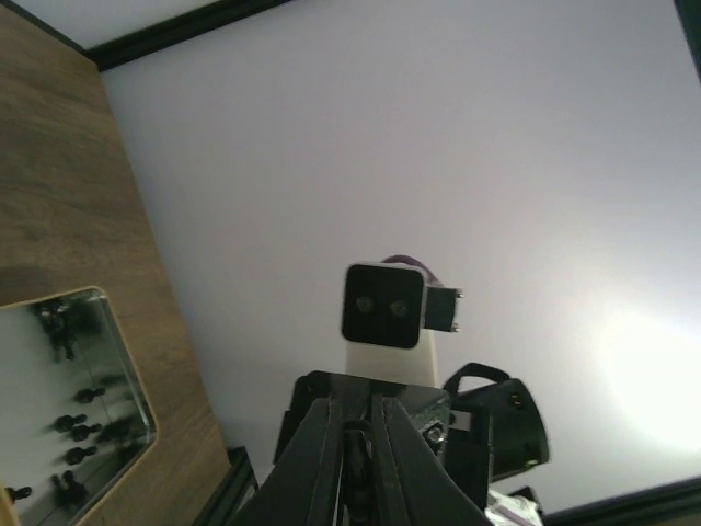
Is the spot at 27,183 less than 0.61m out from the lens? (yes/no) Yes.
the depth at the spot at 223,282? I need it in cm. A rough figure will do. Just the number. 76
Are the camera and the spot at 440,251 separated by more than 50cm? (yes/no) Yes.
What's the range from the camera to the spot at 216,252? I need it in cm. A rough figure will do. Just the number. 76
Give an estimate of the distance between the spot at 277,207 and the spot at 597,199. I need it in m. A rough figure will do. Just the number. 0.55
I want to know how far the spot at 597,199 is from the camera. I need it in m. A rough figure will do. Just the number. 0.73
